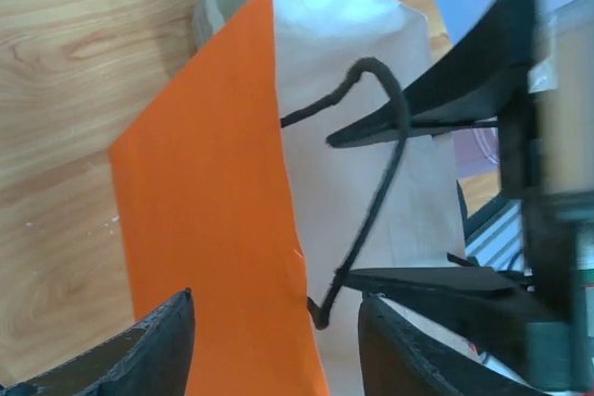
Do you need to move left to be aligned with the bag @ 244,199?
(a) Yes
(b) No
=> a
What depth does the camera see the bag @ 244,199 at?
(a) 58 millimetres
(b) 114 millimetres
(c) 224 millimetres
=> c
